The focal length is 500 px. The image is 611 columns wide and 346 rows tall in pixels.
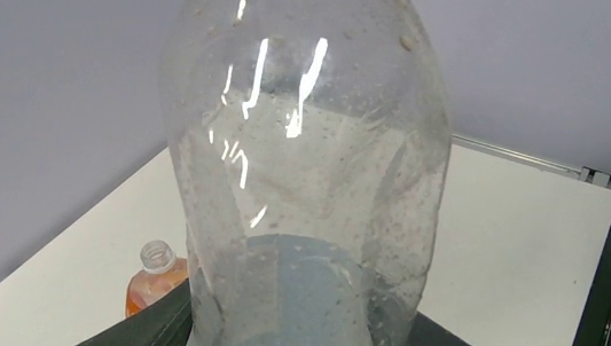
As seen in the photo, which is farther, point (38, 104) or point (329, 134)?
point (38, 104)

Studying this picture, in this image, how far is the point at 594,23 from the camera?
0.682 m

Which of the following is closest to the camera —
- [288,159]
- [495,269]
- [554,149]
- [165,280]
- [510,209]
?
[288,159]

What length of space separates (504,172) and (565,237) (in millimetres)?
146

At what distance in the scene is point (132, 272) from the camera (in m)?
0.686

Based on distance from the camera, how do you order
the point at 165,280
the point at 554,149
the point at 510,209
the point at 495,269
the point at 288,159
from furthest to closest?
the point at 554,149
the point at 510,209
the point at 495,269
the point at 165,280
the point at 288,159

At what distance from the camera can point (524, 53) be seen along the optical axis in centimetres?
75.7

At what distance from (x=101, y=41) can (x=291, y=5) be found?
747 mm

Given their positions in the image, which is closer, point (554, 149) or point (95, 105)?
point (95, 105)

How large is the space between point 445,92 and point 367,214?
814 mm

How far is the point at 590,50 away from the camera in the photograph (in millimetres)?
703

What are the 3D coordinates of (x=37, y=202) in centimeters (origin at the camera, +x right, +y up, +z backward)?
(-38.8, -4.3, -71.6)

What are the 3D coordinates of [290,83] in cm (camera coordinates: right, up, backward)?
(-0.2, 1.2, -6.7)

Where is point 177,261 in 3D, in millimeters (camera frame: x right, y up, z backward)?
(-123, -85, -471)

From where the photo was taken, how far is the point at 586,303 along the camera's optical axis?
23.04 inches

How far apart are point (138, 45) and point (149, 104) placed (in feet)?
0.332

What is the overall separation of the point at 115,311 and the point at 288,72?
0.651m

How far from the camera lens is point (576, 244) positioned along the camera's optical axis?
0.654 metres

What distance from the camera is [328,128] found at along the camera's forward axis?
0.069 m

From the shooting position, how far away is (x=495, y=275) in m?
0.628

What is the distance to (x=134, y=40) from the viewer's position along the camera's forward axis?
2.569 ft

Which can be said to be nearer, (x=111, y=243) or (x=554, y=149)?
(x=111, y=243)
